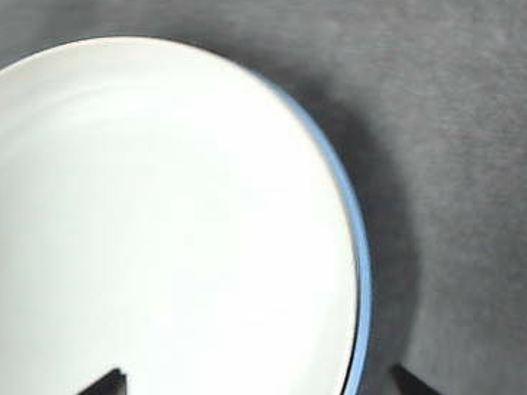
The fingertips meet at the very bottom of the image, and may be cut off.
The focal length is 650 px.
Are the gripper and the white plate at column 112, row 308 aligned to within 1.3 inches?
no
Does the end effector need a leftward or rightward shift to align with the blue plate at column 360, row 308?
From what I can see, right.
How far ahead of the fingertips is the blue plate at column 360, row 308, measured along the gripper's pointing direction? Measure in inches.
I'd say 2.9 inches.
How far should the end effector advance along its axis to be level with the white plate at column 112, row 308? Measure in inches.
Something like 5.0 inches.
